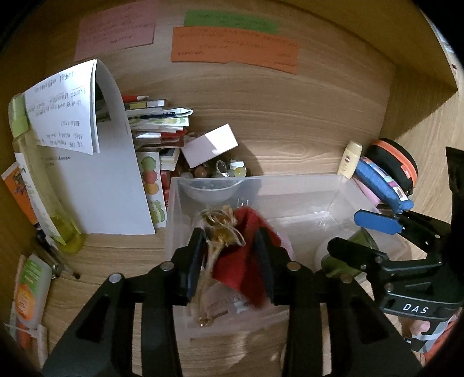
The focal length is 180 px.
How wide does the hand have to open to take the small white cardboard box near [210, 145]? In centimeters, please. approximately 3.3 centimetres
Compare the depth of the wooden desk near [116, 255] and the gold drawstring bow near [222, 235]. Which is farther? the wooden desk
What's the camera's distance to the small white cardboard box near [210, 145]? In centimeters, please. approximately 22.6 centimetres
